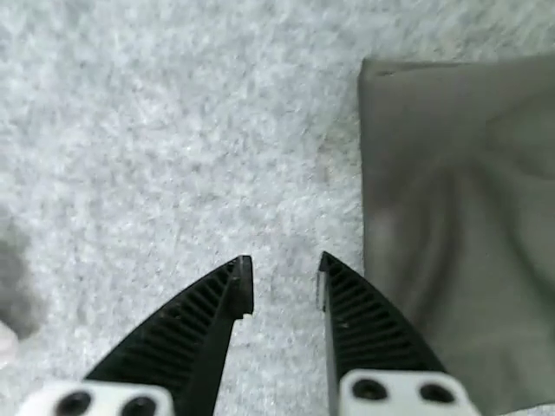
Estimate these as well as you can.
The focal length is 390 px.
The photo places the olive shirt located at <451, 217> at a depth of 0.16 meters.
The straight-line distance between the olive shirt located at <451, 217> and the point at <464, 302> is 0.04 meters.
The photo places the point at <187, 44> at a depth of 0.13 meters.
The distance from the camera to the point at <294, 295> is 0.18 meters.
The real-world distance between the point at <112, 379> and the point at <187, 44> is approximately 0.10 meters.
As for the point at <464, 302> and the point at <534, 73>, the farther away is the point at <464, 302>.
From where the picture was taken, the point at <381, 211> is about 0.16 meters away.
The direct distance between the point at <119, 300> and the point at <534, 73> works out to 0.19 meters.
